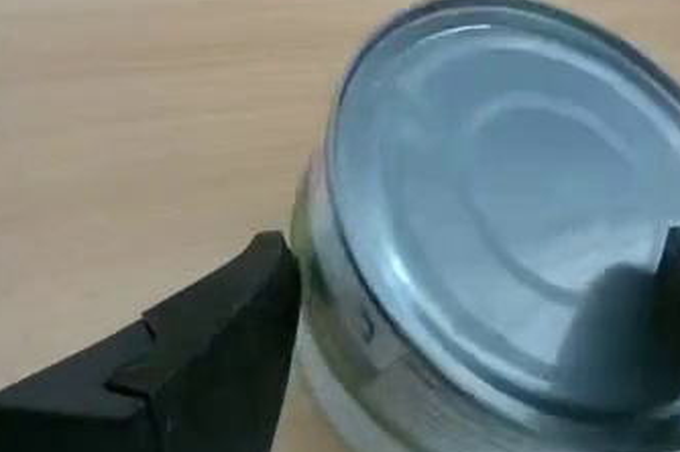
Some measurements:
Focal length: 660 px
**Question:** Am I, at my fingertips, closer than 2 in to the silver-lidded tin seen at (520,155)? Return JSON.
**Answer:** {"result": true}

